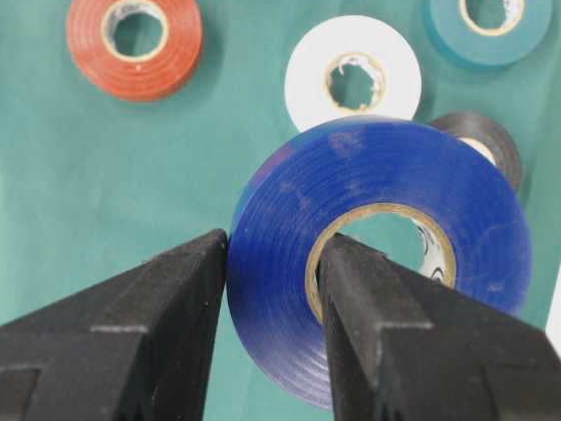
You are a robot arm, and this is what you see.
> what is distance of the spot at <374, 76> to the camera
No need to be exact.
About 37 centimeters.
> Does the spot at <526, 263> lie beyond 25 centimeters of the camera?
No.
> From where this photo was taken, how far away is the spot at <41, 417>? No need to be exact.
About 8 centimeters.
